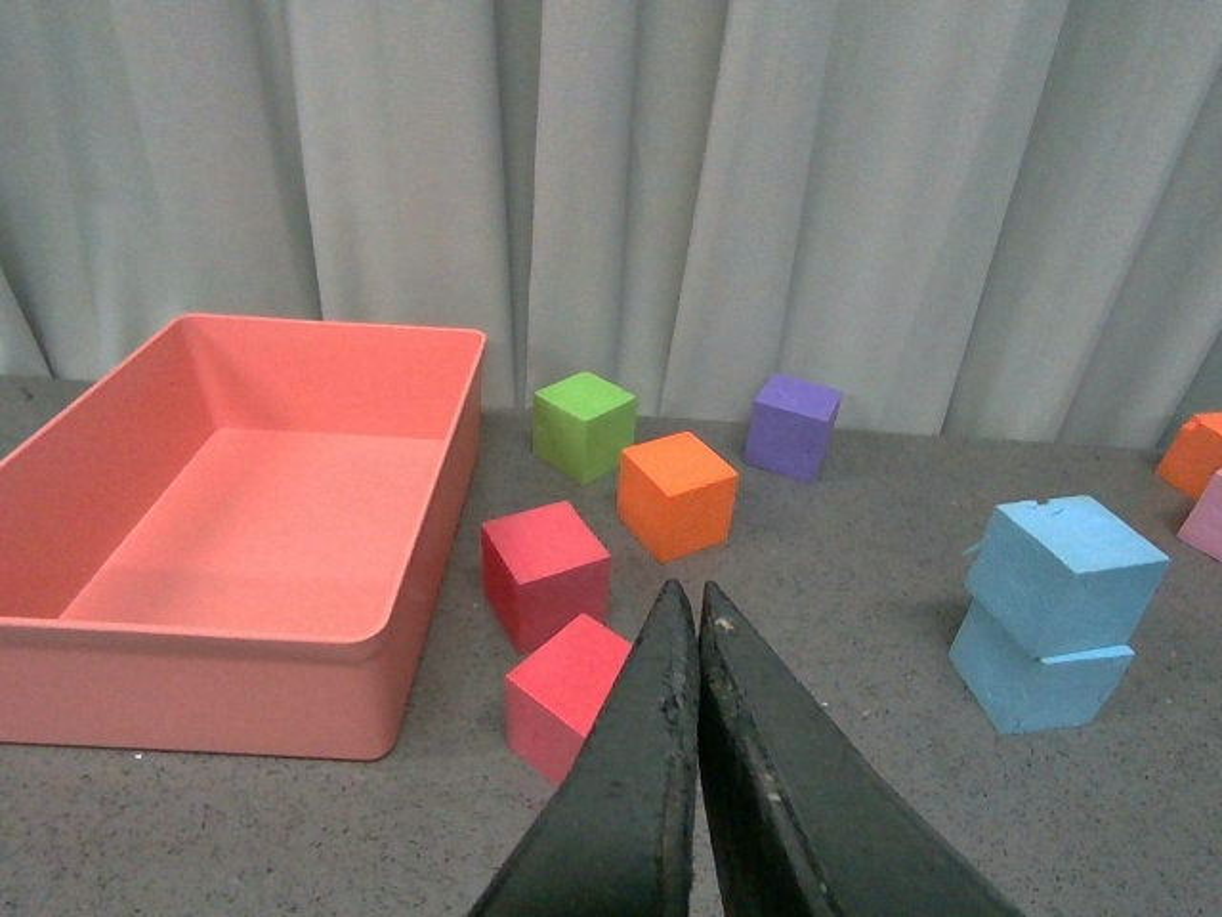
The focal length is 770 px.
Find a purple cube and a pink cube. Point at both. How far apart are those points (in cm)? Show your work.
Purple cube: at (795, 409), depth ≈ 61.1 cm
Pink cube: at (558, 688), depth ≈ 36.8 cm
Gap across the image ≈ 23.2 cm
Depth gap = 61.1 − 36.8 = 24.3 cm
Distance = √(gap across the image² + depth gap²) = √(23.2² + 24.3²) = 33.6 cm
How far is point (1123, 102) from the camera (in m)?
0.559
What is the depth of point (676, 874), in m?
0.057
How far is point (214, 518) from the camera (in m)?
0.548
